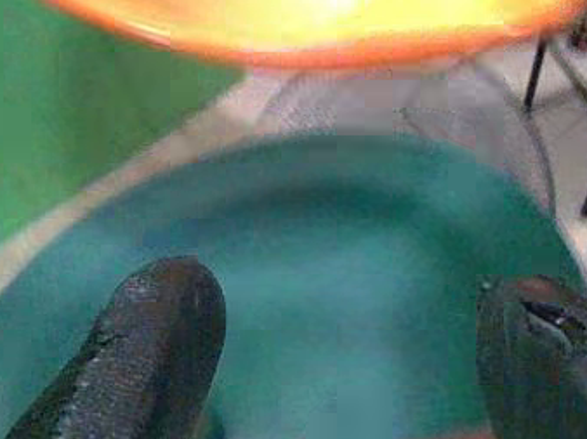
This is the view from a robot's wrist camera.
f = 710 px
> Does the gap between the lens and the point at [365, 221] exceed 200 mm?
yes
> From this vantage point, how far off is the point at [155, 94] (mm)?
The camera is 428 mm from the point at [155, 94].
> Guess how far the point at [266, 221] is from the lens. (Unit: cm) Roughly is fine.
I'd say 30 cm.
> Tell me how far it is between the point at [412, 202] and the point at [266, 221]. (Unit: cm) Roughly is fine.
That's roughly 6 cm.
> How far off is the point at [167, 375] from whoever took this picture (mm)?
I'd estimate 71 mm.
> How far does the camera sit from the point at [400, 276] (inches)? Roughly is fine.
I'd say 10 in.
